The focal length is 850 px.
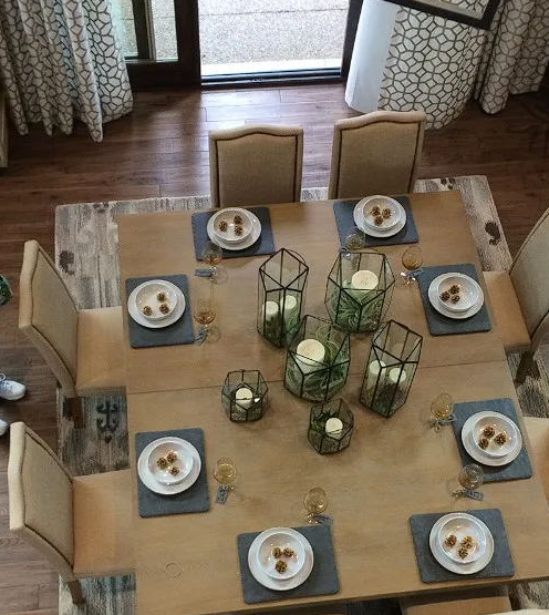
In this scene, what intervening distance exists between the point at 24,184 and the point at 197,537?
2.50 meters

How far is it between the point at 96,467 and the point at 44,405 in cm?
40

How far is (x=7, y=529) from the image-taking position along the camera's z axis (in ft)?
11.3

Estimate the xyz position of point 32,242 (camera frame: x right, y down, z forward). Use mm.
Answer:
(-850, -228, 3047)

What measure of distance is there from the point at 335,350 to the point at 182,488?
0.70 m

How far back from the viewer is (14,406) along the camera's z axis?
3.77 metres

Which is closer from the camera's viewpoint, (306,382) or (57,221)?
(306,382)

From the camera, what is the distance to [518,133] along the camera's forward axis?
4839 mm

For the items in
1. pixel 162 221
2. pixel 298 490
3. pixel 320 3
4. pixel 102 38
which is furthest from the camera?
pixel 320 3

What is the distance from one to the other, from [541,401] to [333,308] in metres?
1.30

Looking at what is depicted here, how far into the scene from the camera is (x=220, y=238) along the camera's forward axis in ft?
10.8

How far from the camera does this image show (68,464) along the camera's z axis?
142 inches

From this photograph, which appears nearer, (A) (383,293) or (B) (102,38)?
(A) (383,293)

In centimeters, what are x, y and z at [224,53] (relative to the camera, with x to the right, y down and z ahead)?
(-30, -151, 515)

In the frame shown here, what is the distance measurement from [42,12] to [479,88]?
7.82 ft

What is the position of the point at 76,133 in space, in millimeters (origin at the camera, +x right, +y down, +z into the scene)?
(-1073, -943, 4729)

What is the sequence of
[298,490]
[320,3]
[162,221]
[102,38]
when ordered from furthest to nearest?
[320,3], [102,38], [162,221], [298,490]

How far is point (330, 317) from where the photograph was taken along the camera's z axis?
10.3 feet

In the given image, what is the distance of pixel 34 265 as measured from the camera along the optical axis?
120 inches

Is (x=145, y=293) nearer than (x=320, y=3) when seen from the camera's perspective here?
Yes

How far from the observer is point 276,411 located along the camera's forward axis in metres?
2.94

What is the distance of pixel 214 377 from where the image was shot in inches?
119

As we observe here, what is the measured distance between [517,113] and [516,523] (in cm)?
291
